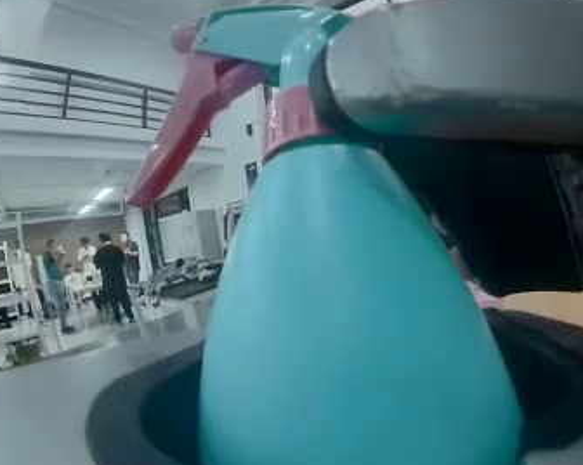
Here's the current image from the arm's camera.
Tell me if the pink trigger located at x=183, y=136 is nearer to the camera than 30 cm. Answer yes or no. yes
